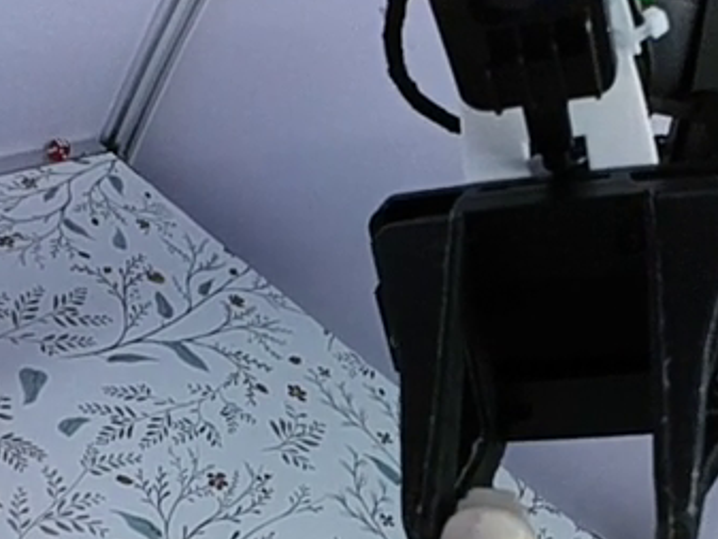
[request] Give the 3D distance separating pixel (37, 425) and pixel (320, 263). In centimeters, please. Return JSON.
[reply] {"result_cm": 35.7}
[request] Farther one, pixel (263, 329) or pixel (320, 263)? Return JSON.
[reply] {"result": "pixel (320, 263)"}
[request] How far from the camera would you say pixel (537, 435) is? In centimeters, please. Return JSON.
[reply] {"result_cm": 18.4}
